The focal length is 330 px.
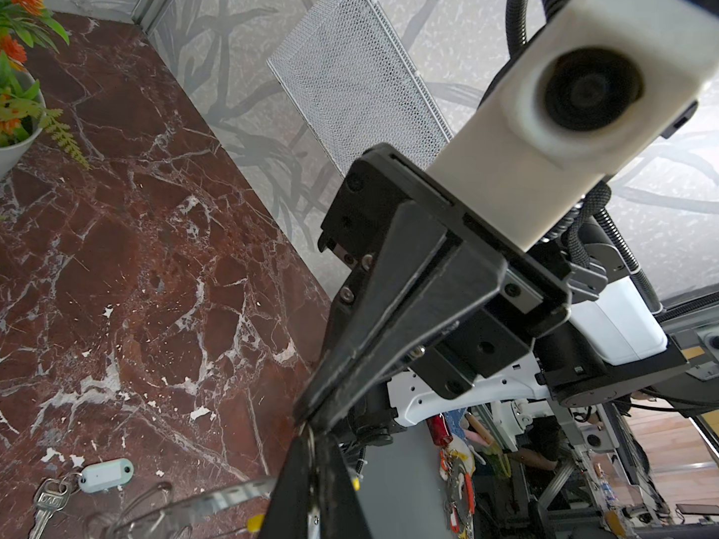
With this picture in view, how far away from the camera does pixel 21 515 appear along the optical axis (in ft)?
0.786

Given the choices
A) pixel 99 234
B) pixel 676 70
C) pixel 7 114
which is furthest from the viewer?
pixel 99 234

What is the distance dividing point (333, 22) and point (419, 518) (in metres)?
0.896

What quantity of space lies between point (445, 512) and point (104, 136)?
0.966 metres

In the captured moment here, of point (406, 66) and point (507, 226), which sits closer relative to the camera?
point (507, 226)

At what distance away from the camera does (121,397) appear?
332mm

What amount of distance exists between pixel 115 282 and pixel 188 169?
10.10 inches

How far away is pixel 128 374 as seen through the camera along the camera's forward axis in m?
0.347

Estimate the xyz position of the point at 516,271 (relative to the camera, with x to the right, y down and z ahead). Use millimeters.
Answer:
(62, 0, 145)

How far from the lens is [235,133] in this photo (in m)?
0.717

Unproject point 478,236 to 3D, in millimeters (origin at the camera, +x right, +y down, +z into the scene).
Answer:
(44, -12, 133)

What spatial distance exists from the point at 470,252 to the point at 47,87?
572 millimetres

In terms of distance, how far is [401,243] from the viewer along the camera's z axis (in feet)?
0.397

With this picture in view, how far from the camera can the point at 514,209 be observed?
0.431ft

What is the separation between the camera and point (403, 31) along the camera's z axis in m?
0.595

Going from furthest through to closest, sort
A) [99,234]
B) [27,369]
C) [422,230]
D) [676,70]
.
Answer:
[99,234]
[27,369]
[422,230]
[676,70]

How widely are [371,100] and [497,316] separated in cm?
56.5

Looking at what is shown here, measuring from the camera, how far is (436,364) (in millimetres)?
162

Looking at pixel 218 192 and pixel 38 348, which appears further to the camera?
pixel 218 192

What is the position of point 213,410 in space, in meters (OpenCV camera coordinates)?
(-0.192, 0.172, 0.420)

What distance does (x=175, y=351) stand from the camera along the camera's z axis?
1.328 feet

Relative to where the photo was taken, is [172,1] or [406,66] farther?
[172,1]

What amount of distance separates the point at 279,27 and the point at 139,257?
488 mm
